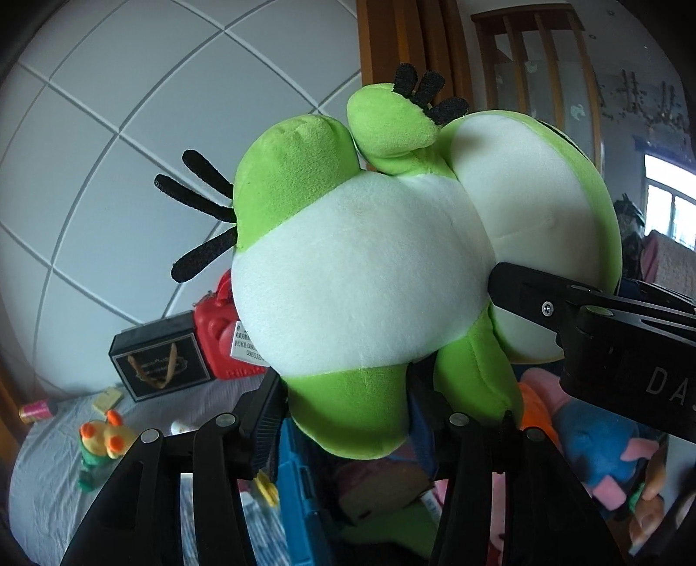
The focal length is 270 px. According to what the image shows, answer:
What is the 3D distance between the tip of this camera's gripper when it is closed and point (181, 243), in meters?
0.679

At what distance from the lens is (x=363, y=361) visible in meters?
0.095

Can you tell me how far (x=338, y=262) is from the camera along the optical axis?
91 mm

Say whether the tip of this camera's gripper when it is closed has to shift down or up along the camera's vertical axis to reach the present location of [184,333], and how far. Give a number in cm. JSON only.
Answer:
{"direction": "down", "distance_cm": 5.7}

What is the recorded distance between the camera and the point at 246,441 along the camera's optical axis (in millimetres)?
69

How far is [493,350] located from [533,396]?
0.192 metres

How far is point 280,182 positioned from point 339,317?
0.053 meters

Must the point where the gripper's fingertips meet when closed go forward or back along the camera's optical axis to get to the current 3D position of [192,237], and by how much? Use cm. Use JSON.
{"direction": "forward", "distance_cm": 50.0}

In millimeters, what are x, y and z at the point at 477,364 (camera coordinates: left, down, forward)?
(-54, 27, 96)

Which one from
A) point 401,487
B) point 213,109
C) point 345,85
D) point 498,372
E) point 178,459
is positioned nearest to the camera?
point 178,459

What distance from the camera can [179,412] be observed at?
0.555 meters

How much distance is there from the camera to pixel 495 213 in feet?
0.317

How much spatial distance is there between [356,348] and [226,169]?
2.319ft

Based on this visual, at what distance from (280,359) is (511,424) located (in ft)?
0.284

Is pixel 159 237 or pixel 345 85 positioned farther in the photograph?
pixel 345 85

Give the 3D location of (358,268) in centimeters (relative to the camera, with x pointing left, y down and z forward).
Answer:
(-0.5, -1.0, 9.0)

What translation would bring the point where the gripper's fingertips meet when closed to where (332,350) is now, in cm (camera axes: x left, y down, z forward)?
(0.3, -1.6, -3.7)

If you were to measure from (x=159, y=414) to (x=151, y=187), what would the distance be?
591 mm

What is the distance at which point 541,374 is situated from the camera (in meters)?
0.228

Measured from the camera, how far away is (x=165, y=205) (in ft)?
1.839

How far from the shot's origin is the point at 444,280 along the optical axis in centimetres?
9.5

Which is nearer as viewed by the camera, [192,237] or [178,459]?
[178,459]

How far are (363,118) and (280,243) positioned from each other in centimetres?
5.8

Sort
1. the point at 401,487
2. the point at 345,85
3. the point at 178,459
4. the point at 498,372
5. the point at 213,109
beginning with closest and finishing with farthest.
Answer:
the point at 178,459 → the point at 498,372 → the point at 401,487 → the point at 213,109 → the point at 345,85

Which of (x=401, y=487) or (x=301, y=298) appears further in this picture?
(x=401, y=487)

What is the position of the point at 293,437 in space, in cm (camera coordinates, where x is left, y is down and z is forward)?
(4.1, 11.8, 20.2)

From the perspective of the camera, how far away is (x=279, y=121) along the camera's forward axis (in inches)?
24.73
